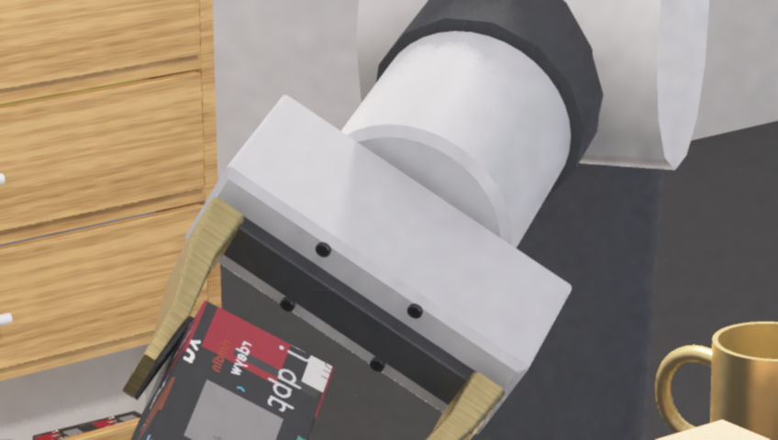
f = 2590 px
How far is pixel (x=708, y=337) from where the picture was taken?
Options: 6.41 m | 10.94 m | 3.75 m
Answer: 3.75 m
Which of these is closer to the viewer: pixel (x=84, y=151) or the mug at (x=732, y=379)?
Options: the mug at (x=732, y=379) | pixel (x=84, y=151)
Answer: the mug at (x=732, y=379)
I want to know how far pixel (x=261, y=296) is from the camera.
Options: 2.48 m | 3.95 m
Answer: 3.95 m
